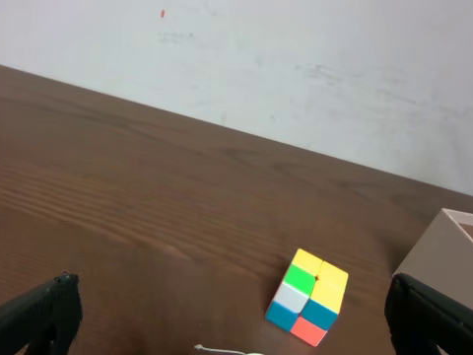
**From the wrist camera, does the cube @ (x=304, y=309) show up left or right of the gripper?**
right

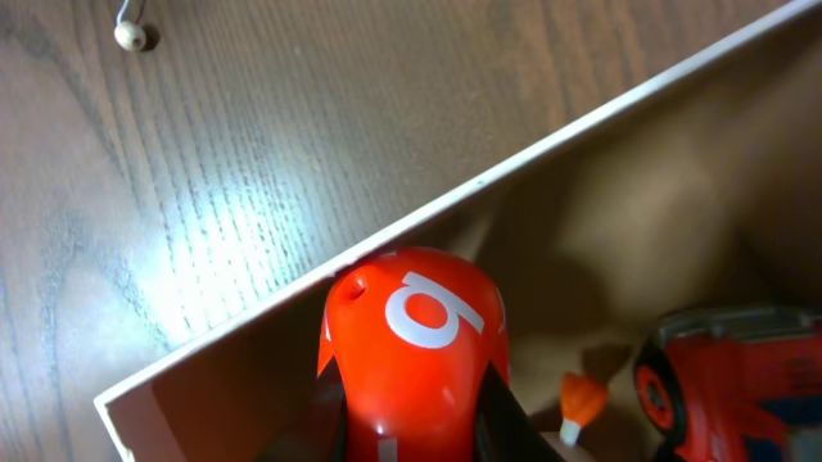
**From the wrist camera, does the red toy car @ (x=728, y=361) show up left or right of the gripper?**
right

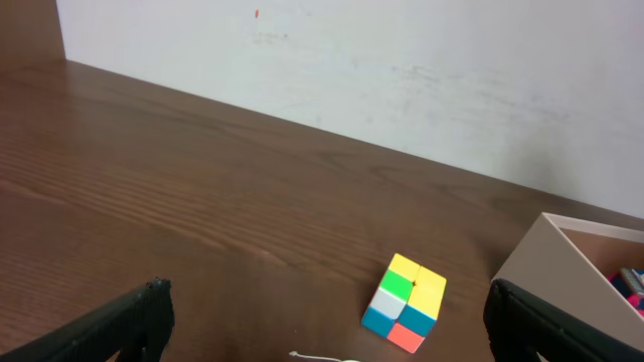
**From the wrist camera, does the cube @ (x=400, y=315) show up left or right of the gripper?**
right

